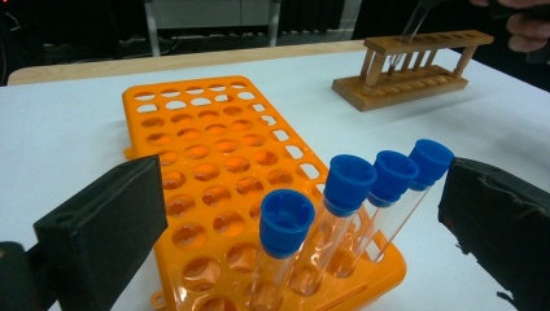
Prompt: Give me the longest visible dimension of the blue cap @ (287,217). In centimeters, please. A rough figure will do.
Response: Looks like 2 cm.

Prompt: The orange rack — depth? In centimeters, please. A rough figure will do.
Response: It's roughly 23 cm from the lens.

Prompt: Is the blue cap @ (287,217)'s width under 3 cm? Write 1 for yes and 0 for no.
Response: 1

